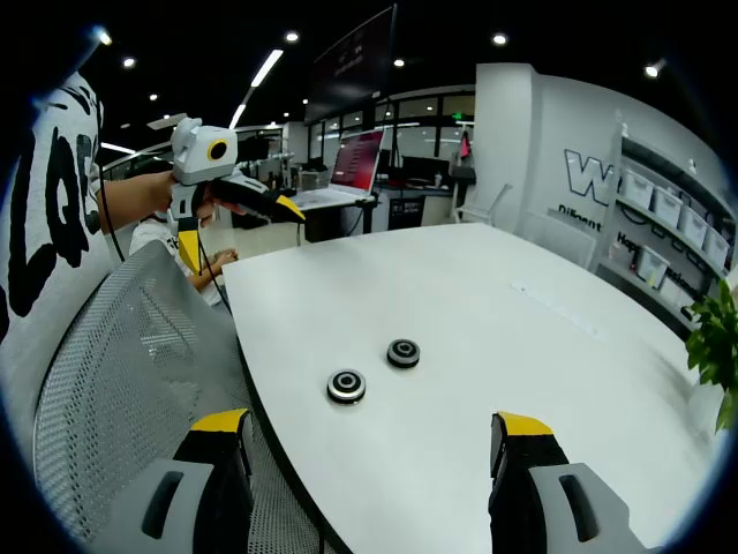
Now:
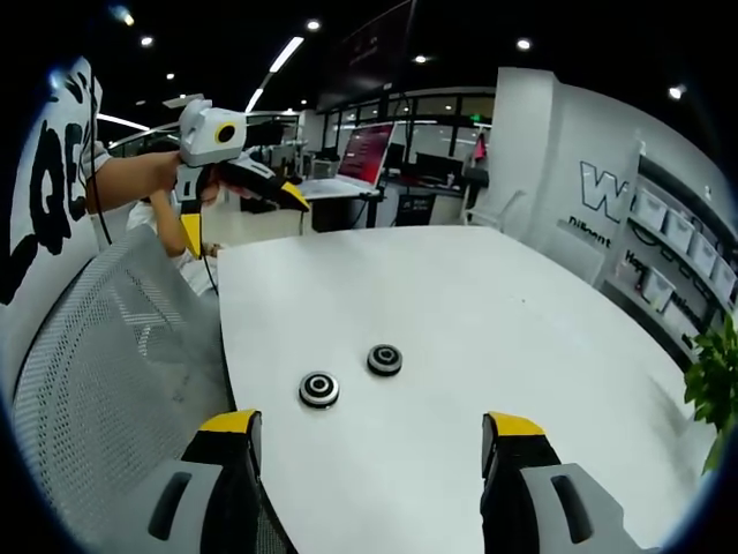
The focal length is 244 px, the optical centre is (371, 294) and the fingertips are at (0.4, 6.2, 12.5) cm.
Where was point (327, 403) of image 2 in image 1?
[354, 398]
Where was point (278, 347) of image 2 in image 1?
[299, 351]
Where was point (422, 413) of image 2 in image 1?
[445, 401]
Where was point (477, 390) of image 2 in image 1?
[492, 379]
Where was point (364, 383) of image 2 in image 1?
[387, 377]
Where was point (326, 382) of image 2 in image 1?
[353, 379]
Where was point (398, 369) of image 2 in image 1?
[417, 361]
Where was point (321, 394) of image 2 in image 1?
[348, 390]
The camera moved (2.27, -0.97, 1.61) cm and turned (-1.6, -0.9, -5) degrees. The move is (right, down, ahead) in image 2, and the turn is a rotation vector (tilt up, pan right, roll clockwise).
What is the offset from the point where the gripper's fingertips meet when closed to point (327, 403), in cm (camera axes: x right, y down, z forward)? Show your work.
Same point in image 1: (354, 398)
Lens distortion: too large to triangulate
Estimated depth: about 22.8 cm
Right of the camera: about -4.5 cm
Down from the camera: about 11.0 cm
From the fingertips = (right, down, depth) - fingertips = (-4.5, 11.0, 22.8) - (0.4, 6.2, 12.5) = (-4.9, 4.8, 10.3) cm
Between the fingers? no
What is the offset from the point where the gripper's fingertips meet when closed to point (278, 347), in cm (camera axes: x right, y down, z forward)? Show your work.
Same point in image 1: (299, 351)
Lens distortion: too large to triangulate
Estimated depth: about 29.6 cm
Right of the camera: about -12.1 cm
Down from the camera: about 7.0 cm
From the fingertips = (right, down, depth) - fingertips = (-12.1, 7.0, 29.6) - (0.4, 6.2, 12.5) = (-12.5, 0.8, 17.1) cm
Between the fingers? no
